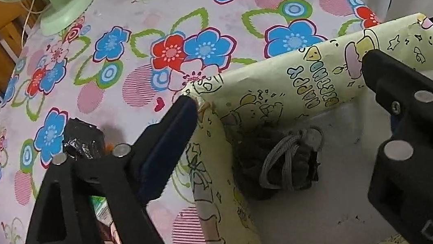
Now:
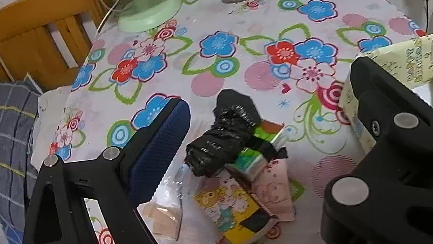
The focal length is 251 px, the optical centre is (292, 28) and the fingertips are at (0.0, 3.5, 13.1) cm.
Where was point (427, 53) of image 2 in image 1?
[339, 67]
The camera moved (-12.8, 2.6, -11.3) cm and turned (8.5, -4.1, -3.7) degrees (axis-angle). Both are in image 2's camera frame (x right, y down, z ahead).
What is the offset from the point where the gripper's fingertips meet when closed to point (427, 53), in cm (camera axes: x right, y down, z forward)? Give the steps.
In image 1: (339, 67)
Lens distortion: too large to triangulate
Depth by eye ≈ 28.7 cm
Right of the camera ≈ 17.3 cm
Down from the camera ≈ 3.2 cm
From the fingertips = (right, down, depth) - fingertips = (17.3, 3.2, 28.7) - (0.0, 3.5, 13.1) = (17.3, -0.3, 15.6) cm
If I closed now, would that point be between the fingertips? no
